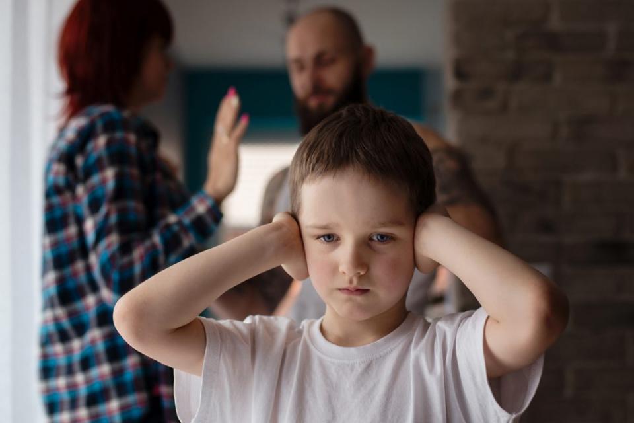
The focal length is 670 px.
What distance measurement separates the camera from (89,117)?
113 cm

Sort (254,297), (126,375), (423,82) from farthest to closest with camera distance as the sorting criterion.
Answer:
1. (423,82)
2. (254,297)
3. (126,375)

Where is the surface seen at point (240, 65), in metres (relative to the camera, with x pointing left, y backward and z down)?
(0.58, -5.03, -1.09)

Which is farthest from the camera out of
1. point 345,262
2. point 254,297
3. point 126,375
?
point 254,297

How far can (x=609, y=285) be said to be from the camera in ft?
6.56

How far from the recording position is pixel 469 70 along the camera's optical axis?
78.4 inches

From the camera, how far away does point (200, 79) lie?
16.7 feet

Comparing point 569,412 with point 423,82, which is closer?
point 569,412

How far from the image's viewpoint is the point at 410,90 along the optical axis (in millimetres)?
4891

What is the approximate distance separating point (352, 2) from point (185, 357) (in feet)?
10.8

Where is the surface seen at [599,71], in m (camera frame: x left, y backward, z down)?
(-0.83, -1.98, -0.41)

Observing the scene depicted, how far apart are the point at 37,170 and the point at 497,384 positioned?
1.06 metres

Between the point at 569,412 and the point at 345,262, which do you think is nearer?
the point at 345,262

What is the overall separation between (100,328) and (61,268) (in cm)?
12

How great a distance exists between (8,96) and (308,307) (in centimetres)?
69

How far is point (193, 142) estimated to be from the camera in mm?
5121

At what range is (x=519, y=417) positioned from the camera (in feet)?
2.30

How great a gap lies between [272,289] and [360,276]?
690mm

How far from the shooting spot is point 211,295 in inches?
27.9

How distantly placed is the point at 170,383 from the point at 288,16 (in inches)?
126

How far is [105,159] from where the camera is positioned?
108cm

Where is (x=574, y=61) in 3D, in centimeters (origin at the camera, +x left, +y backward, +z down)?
(-76, -198, -44)

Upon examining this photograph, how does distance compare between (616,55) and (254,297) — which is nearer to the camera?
(254,297)
